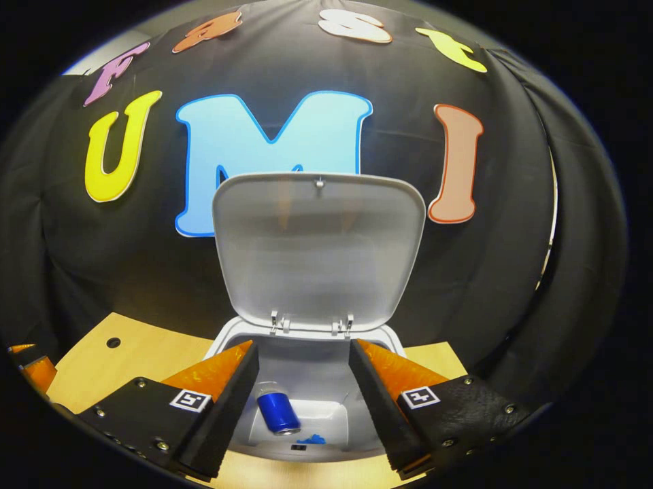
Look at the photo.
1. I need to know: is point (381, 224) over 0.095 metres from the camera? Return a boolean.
true
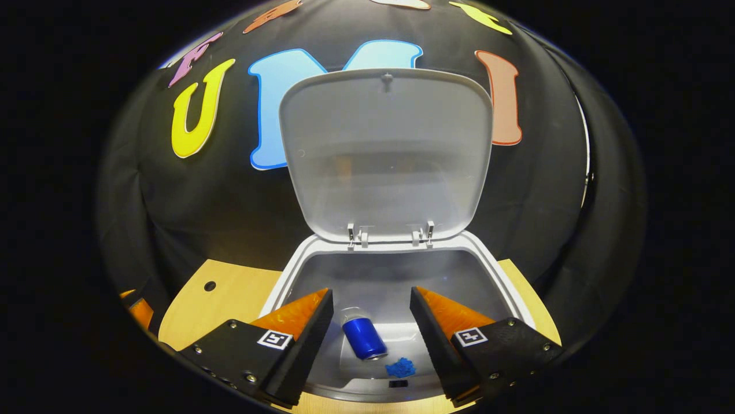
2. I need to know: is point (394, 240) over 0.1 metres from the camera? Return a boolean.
true
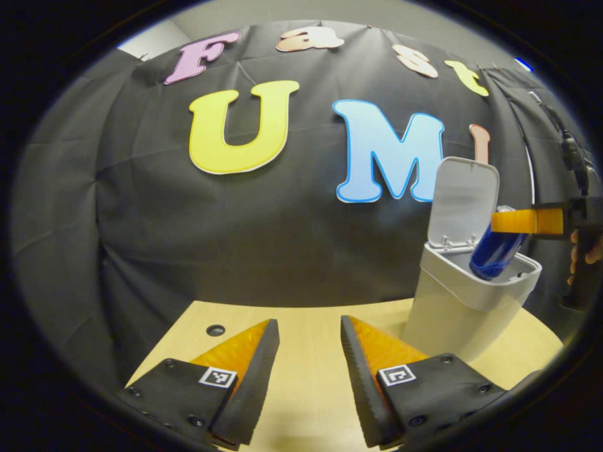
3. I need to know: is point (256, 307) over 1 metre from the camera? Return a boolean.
false
